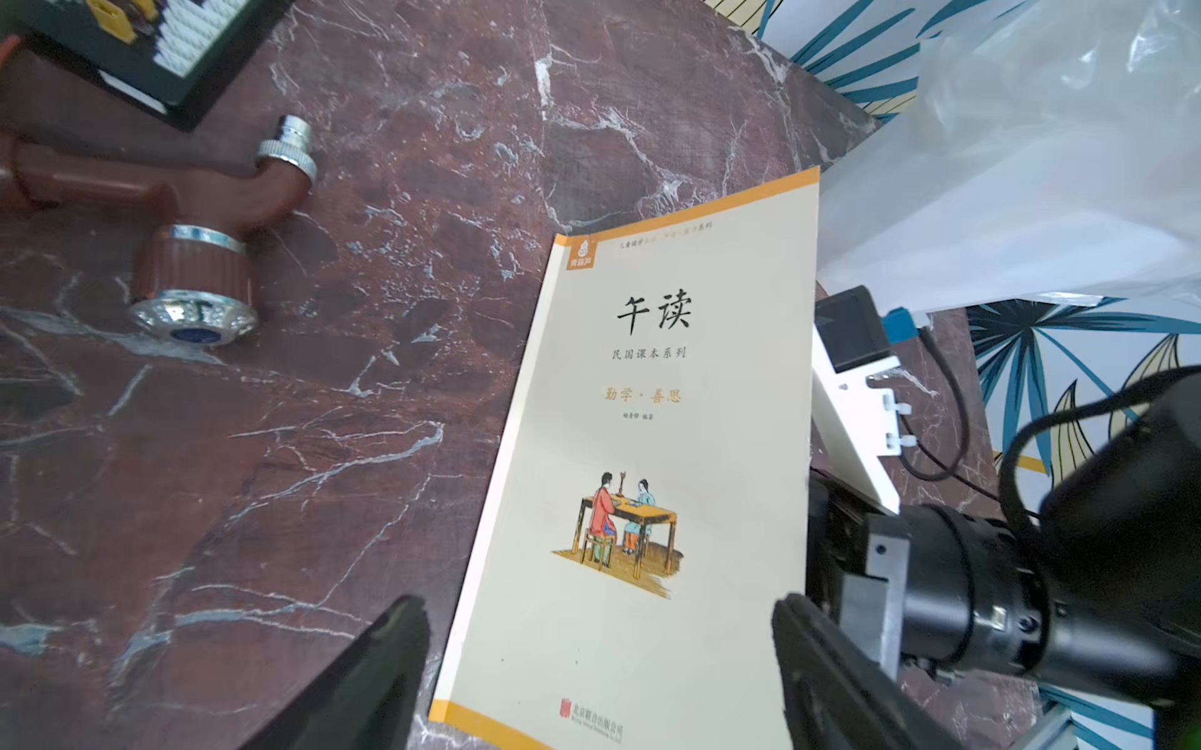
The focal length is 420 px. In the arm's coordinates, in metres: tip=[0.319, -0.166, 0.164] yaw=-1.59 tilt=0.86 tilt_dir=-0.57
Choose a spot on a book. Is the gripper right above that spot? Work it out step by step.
Book: at (640, 548)
Going straight down, the gripper lands at: (450, 537)
Offset right in the image ≈ 0.063 m
Offset up in the image ≈ 0.000 m
Image right, in the arm's axes = (cos(yaw), sin(yaw)) = (cos(-1.59), sin(-1.59)) = (-0.019, -1.000)
Image up, in the arm's axes = (-sin(yaw), cos(yaw)) = (1.000, -0.019)
Move = offset right × image right + offset up × image up = 0.063 × (-0.019, -1.000) + 0.000 × (1.000, -0.019) = (-0.001, -0.063) m
Goal = tip + move = (0.319, -0.166) + (-0.001, -0.063) = (0.318, -0.229) m
Distance to move = √((-0.001)² + (-0.063)²) = 0.063 m
Lined up (within 0.02 m)? 0.063 ≥ 0.02, so no
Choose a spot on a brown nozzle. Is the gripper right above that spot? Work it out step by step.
Brown nozzle: at (194, 292)
Going straight down, the gripper lands at: (450, 537)
Offset right in the image ≈ -0.108 m
Offset up in the image ≈ 0.092 m
Image right, in the arm's axes = (cos(yaw), sin(yaw)) = (cos(-1.59), sin(-1.59)) = (-0.019, -1.000)
Image up, in the arm's axes = (-sin(yaw), cos(yaw)) = (1.000, -0.019)
Move = offset right × image right + offset up × image up = -0.108 × (-0.019, -1.000) + 0.092 × (1.000, -0.019) = (0.094, 0.106) m
Goal = tip + move = (0.319, -0.166) + (0.094, 0.106) = (0.413, -0.060) m
Distance to move = √(0.094² + 0.106²) = 0.142 m
Lined up (within 0.02 m)? 0.142 ≥ 0.02, so no
